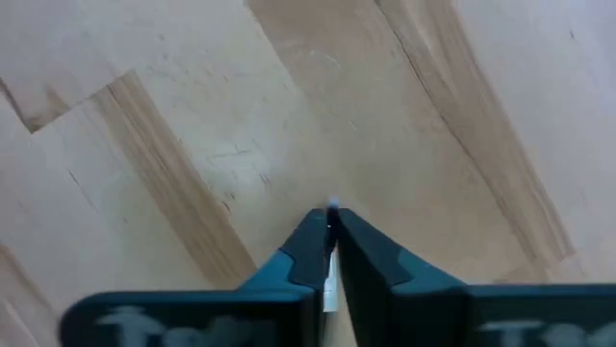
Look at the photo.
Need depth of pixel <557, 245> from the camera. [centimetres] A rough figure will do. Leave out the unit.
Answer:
10
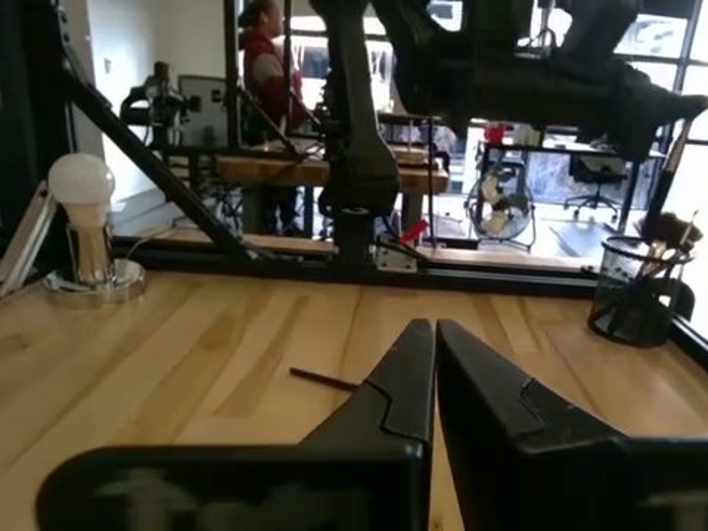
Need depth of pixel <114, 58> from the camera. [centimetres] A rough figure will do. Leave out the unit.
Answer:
354
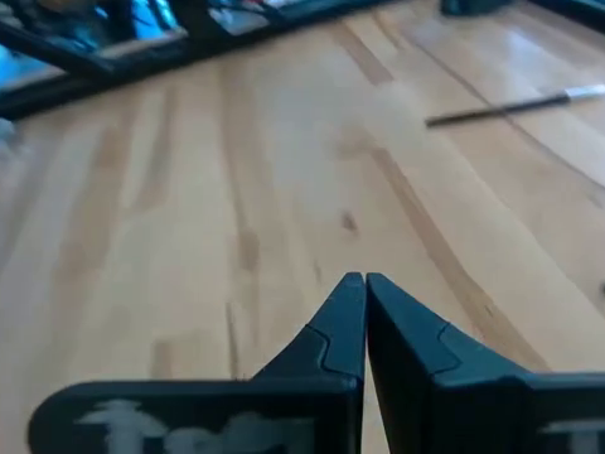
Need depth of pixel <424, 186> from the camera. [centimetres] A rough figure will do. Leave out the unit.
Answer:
27
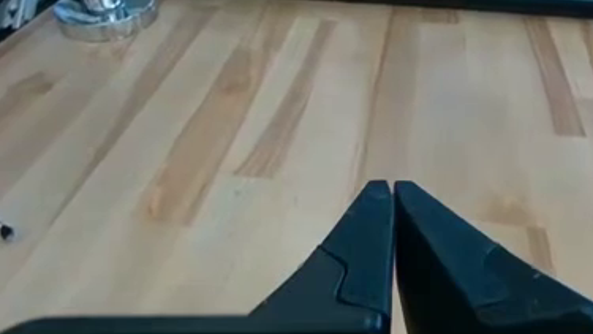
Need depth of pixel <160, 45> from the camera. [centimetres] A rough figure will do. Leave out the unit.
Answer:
51
